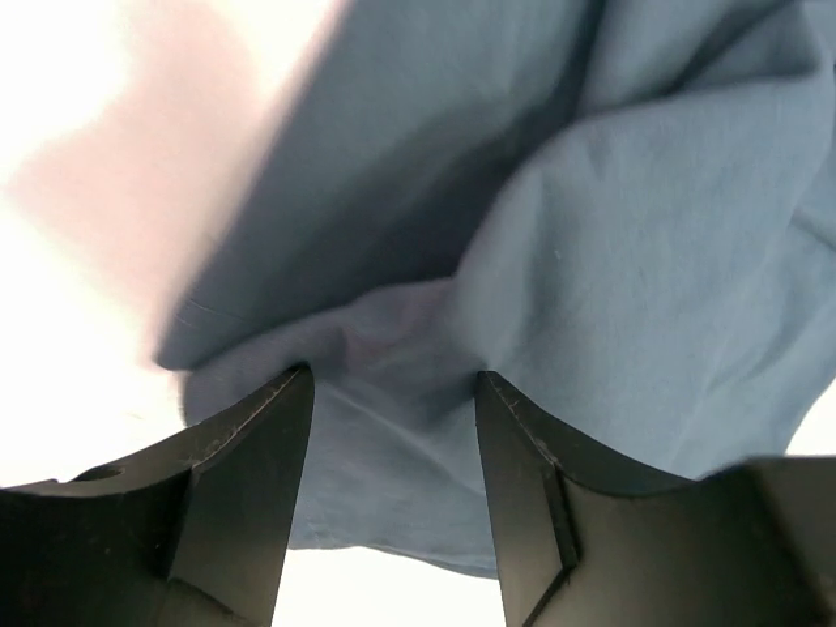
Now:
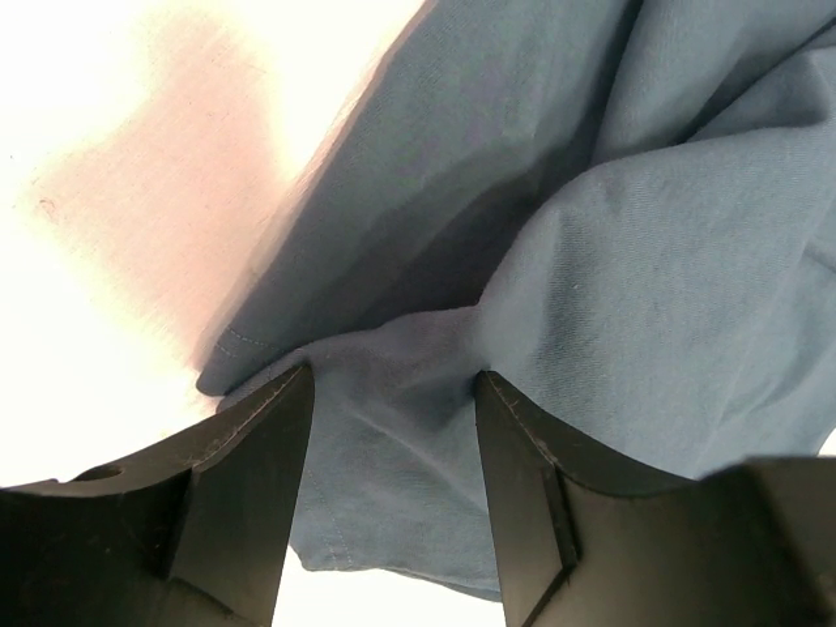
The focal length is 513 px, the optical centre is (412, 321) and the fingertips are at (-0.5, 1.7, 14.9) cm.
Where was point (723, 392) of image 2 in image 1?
[709, 362]
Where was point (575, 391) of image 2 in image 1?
[558, 363]
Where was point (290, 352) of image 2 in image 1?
[264, 331]
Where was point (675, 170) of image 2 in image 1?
[663, 128]
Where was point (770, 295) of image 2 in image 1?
[757, 262]
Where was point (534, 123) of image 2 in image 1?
[510, 77]
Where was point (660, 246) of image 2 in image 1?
[645, 209]
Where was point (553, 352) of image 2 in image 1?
[535, 323]
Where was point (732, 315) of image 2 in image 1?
[719, 282]
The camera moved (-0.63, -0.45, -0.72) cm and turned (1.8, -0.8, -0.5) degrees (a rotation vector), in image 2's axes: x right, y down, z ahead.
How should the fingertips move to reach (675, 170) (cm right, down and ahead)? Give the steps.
In image 1: (663, 128)
Lens distortion: small
Without the rotation = (663, 128) rotated by (-1.8, 0.8, 0.5) degrees = (671, 147)
Disparity in y = 147 - 170 = -23 px
Pixels from centre = 147 - 321 = -174 px
Depth = (focal length * move down - pixels from centre * move ahead) / disparity = (513 * (-0.45) - (-174) * (-0.72)) / (-23) = (-230.85 - 125.28) / (-23) = -356.13 / (-23) = 15.5 cm
Right of the camera: about 8.1 cm
Down from the camera: about -4.6 cm
Offset = (right, down, depth) - fingertips = (8.1, -4.6, 15.5) - (-0.5, 1.7, 14.9) = (8.6, -6.3, 0.6) cm
Between the fingers? no
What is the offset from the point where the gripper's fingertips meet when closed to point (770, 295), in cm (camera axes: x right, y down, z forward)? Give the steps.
In image 1: (757, 262)
Lens distortion: small
Without the rotation = (757, 262) rotated by (-1.8, 0.8, 0.5) degrees = (767, 281)
Disparity in y = 281 - 295 = -14 px
Pixels from centre = 281 - 321 = -40 px
Depth = (focal length * move down - pixels from centre * move ahead) / disparity = (513 * (-0.45) - (-40) * (-0.72)) / (-14) = (-230.85 - 28.8) / (-14) = -259.65 / (-14) = 18.5 cm
Right of the camera: about 13.1 cm
Down from the camera: about -0.9 cm
Offset = (right, down, depth) - fingertips = (13.1, -0.9, 18.5) - (-0.5, 1.7, 14.9) = (13.6, -2.6, 3.6) cm
Between the fingers? no
